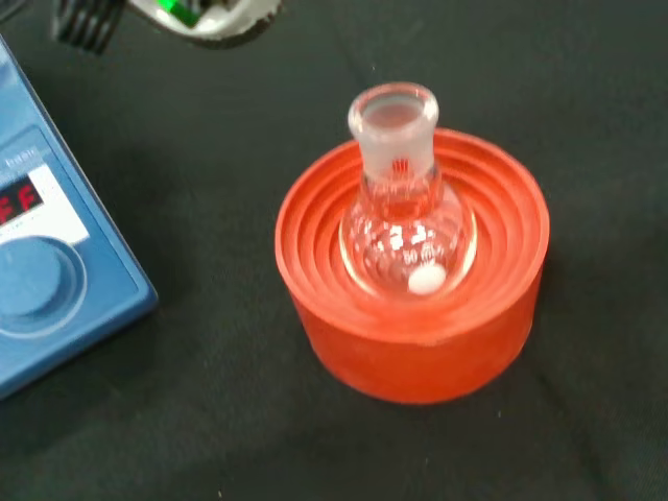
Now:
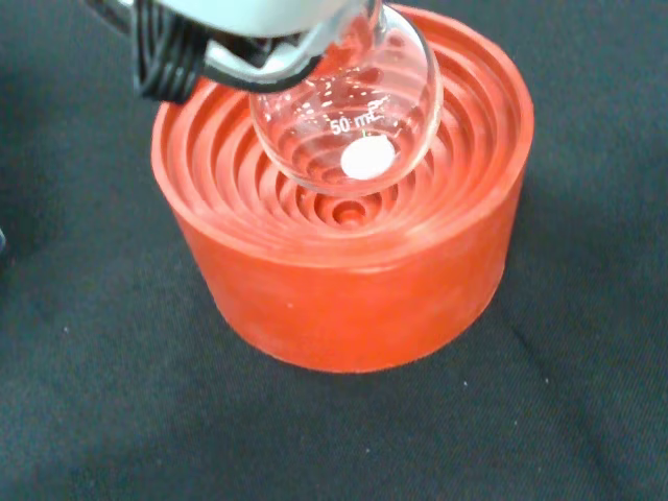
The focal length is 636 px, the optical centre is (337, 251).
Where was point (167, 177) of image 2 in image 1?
[288, 267]
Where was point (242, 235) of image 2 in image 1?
[341, 310]
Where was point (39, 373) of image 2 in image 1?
[188, 395]
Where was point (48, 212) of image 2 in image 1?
[183, 270]
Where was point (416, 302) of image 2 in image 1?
[463, 357]
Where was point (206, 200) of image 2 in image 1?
[313, 281]
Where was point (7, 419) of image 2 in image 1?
[169, 429]
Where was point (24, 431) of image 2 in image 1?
[181, 438]
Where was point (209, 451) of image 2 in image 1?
[313, 457]
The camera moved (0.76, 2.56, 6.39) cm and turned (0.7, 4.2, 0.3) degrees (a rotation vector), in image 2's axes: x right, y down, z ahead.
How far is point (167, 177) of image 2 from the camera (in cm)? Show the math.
In image 1: (288, 267)
Lens distortion: small
Corrected for the turn = (288, 267) rotated by (-0.7, -4.2, -0.3) degrees = (241, 275)
Disparity in y = 275 - 177 = 98 px
Pixels from centre = 275 - 251 = 24 px
Depth = (focal length * move down - pixels from centre * move ahead) / disparity = (636 * 2.56 - 24 * 6.39) / 98 = (1628.16 - 153.36) / 98 = 1474.8 / 98 = 15.0 cm
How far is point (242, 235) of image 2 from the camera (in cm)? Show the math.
In image 1: (341, 310)
Lens distortion: small
Corrected for the turn = (341, 310) rotated by (-0.7, -4.2, -0.3) degrees = (295, 318)
Disparity in y = 318 - 235 = 83 px
Pixels from centre = 318 - 251 = 67 px
Depth = (focal length * move down - pixels from centre * move ahead) / disparity = (636 * 2.56 - 67 * 6.39) / 83 = (1628.16 - 428.13) / 83 = 1200.03 / 83 = 14.5 cm
